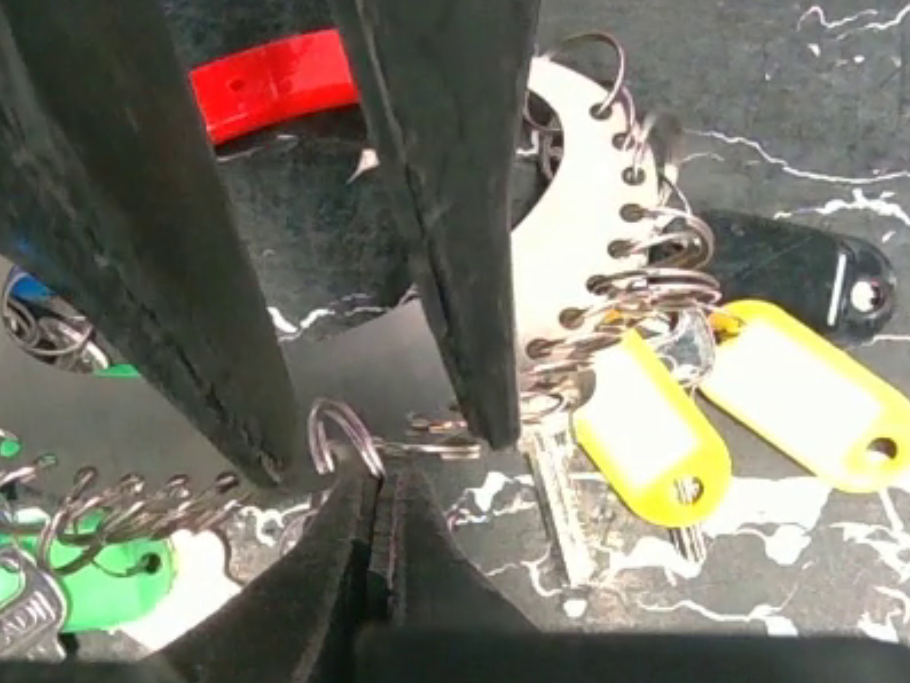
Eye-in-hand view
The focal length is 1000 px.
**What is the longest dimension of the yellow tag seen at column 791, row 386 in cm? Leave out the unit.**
4.6

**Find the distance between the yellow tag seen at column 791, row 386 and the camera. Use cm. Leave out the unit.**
19.5

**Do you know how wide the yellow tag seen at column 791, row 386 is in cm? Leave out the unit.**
2.2

